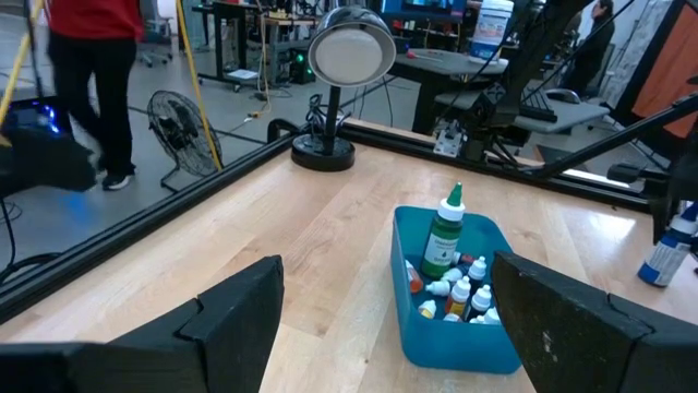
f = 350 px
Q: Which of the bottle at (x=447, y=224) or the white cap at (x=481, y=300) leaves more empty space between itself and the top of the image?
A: the white cap
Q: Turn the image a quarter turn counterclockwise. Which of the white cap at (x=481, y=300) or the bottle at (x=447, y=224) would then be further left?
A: the bottle
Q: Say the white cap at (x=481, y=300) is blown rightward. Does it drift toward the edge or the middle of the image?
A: the edge
